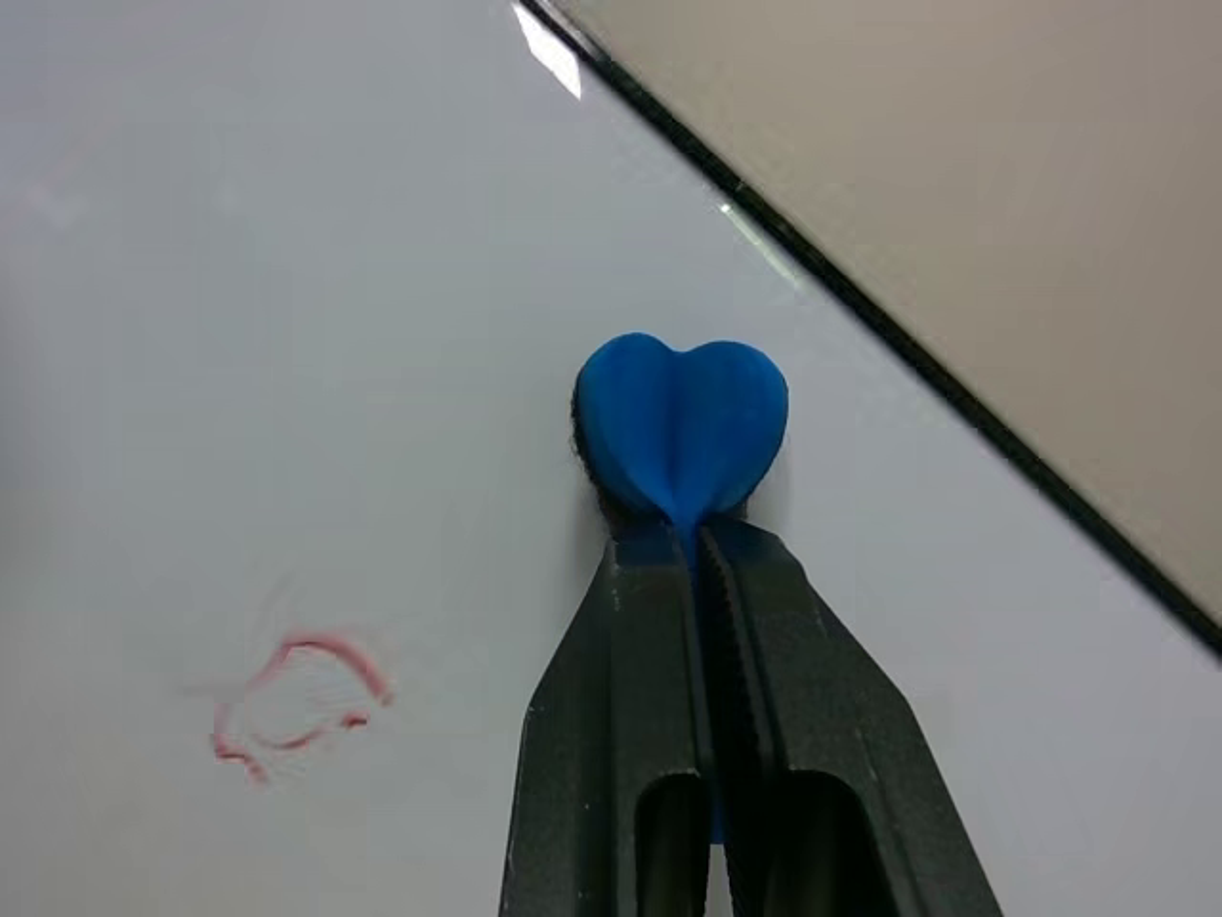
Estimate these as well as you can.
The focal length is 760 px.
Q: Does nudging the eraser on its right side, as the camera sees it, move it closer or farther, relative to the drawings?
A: closer
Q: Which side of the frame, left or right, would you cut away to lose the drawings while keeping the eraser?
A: left
